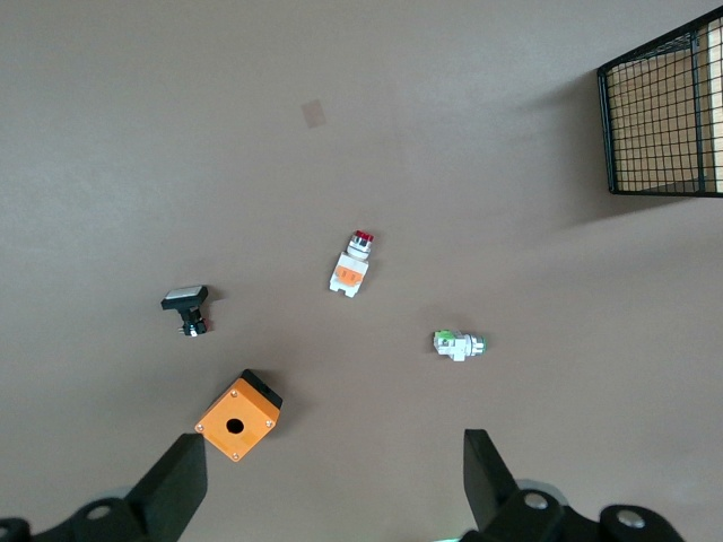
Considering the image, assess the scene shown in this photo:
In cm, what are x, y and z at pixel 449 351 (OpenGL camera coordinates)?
(10.9, -9.8, -56.6)

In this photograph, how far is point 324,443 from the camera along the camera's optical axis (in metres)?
0.626

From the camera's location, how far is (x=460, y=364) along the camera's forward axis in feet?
1.987

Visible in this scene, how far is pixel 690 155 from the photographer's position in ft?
1.583

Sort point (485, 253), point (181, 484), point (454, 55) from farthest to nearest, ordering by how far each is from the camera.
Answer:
1. point (485, 253)
2. point (454, 55)
3. point (181, 484)

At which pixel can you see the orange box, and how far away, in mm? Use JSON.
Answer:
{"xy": [237, 417], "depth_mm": 547}

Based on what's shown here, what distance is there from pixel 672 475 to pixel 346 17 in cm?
78.7

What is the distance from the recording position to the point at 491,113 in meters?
0.537

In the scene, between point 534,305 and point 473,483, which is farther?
point 534,305

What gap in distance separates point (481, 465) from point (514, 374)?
1.717 feet

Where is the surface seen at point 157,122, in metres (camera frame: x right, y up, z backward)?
(-0.252, 0.186, -0.528)

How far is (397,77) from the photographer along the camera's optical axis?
52.5 centimetres

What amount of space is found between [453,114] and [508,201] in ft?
0.426

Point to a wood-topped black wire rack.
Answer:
(667, 113)

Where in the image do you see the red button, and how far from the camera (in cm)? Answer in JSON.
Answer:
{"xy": [353, 262], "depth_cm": 54.8}

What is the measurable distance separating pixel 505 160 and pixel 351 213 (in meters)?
0.205

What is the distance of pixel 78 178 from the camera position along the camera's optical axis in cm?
53.9

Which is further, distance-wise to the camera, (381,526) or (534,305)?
(381,526)

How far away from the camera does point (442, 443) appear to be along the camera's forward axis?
631mm

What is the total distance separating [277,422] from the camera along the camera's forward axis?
0.617 m
